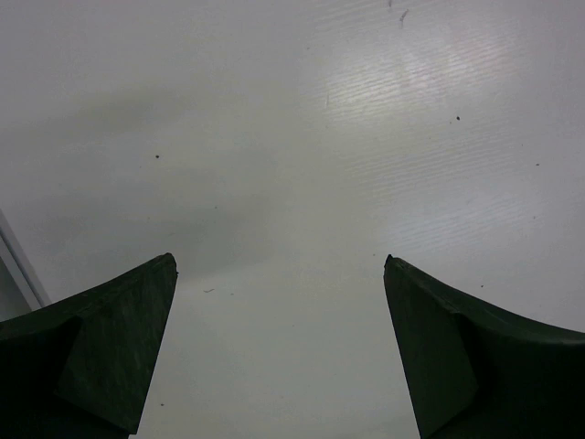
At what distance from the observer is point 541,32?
281 millimetres

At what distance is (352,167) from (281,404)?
0.256 metres

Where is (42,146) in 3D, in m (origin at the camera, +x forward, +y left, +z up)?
(0.278, 0.198, 0.057)

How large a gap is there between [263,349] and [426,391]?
269mm

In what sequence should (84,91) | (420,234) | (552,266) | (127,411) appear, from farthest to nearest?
(552,266), (420,234), (84,91), (127,411)

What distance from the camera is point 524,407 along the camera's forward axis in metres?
0.062

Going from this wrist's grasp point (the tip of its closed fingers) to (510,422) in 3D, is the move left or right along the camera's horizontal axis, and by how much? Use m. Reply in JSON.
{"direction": "right", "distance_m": 0.048}

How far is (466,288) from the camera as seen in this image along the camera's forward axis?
0.347 meters

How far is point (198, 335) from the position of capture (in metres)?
0.340

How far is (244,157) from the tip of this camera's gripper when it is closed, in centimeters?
16.3

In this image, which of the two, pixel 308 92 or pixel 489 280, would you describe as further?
pixel 489 280

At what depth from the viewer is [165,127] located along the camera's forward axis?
281 mm

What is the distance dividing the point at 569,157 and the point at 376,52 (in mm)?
199

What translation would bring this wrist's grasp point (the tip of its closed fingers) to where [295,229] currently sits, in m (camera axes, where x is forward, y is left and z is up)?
(0.166, -0.006, 0.010)

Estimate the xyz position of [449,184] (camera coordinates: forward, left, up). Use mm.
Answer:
(314, -135, 31)

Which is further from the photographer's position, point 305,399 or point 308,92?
point 305,399

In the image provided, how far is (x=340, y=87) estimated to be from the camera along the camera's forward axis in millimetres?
282

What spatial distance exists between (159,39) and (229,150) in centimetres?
9.4

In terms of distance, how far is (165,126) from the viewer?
0.920ft

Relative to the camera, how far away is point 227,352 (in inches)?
13.73

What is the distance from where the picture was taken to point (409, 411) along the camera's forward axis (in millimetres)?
389

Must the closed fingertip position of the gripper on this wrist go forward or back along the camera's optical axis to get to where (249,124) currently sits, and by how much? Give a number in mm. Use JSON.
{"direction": "forward", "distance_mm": 136}

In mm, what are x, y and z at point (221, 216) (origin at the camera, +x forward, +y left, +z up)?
(306, 63, 3)

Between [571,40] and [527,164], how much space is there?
0.100 meters

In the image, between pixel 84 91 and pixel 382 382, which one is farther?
pixel 382 382

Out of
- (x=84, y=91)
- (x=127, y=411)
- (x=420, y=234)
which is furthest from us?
(x=420, y=234)

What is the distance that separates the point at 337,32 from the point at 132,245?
24.2 centimetres
